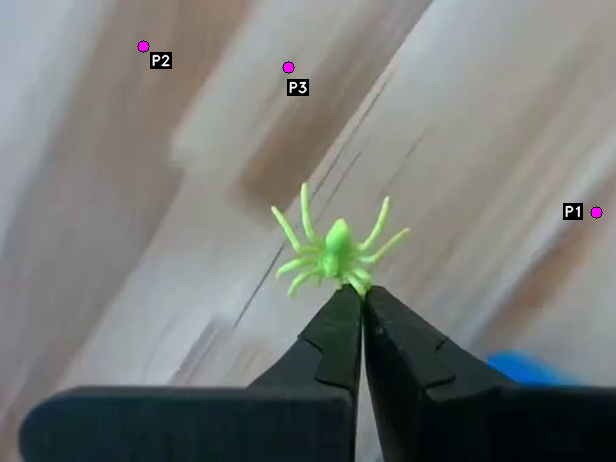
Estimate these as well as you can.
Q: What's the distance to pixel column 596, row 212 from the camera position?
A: 14.7 cm
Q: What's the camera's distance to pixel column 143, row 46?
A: 12.8 cm
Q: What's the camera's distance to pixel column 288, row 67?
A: 13.1 cm
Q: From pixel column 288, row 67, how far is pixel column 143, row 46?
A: 4.4 cm
